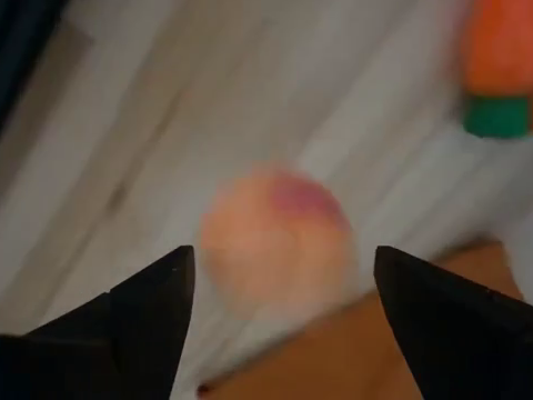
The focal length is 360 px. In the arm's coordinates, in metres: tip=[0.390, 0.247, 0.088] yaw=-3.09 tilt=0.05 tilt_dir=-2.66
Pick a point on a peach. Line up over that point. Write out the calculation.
Peach: pixel (275, 235)
Spot straight below the gripper: (264, 181)
Gap right in the picture: about 0.007 m
Gap up in the picture: about -0.034 m
Picture right, in the arm's axes = (cos(yaw), sin(yaw)) = (cos(-3.09), sin(-3.09)) = (-0.999, -0.052)
Picture up, in the arm's axes = (-sin(yaw), cos(yaw)) = (0.052, -0.999)
Move = gap right * picture right + gap up * picture up = 0.007 * (-0.999, -0.052) + (-0.034) * (0.052, -0.999) = (-0.009, 0.034) m
New position = tip + move = (0.390, 0.247) + (-0.009, 0.034) = (0.381, 0.281) m
Length of the move = sqrt((-0.009)^2 + 0.034^2) = 0.035 m
Lined up to begin with (within 0.02 m)? 0.035 >= 0.02, so no
